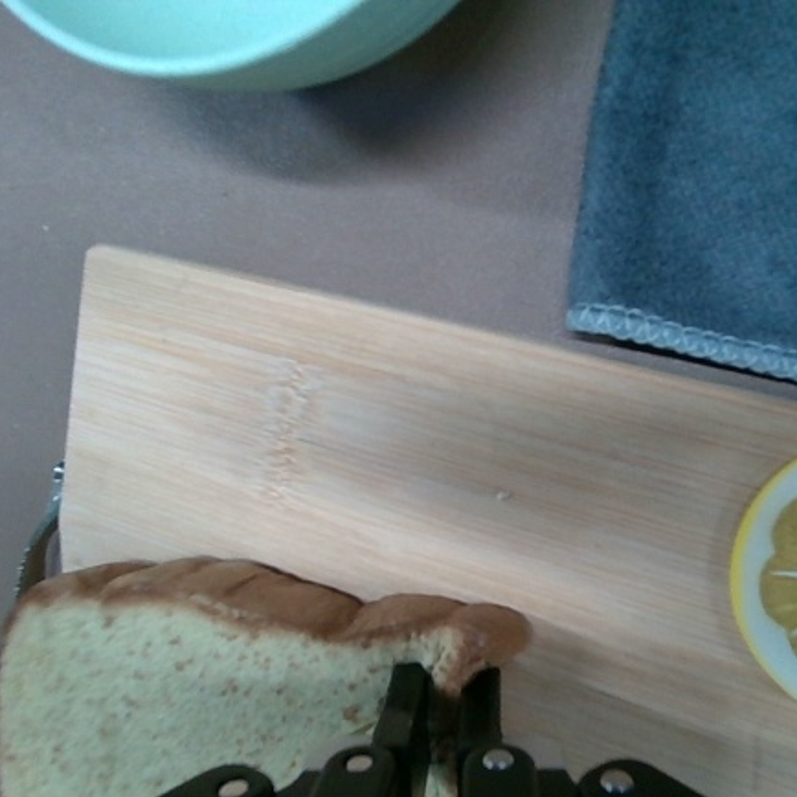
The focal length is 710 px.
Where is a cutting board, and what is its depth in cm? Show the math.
Position in the image: (373, 450)
Edges: (507, 730), (646, 370)
Size in pixels = sqrt((646 - 507)^2 + (730 - 370)^2) = 386 px
True size: about 8.8 cm
Distance from the camera = focal length * true size / size in pixels = 710 * 8.8 / 386 = 16.2 cm
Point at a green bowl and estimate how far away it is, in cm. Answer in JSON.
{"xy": [83, 28], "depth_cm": 13.7}
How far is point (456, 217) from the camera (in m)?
0.166
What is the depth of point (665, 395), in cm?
14.6
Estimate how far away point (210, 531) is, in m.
0.185
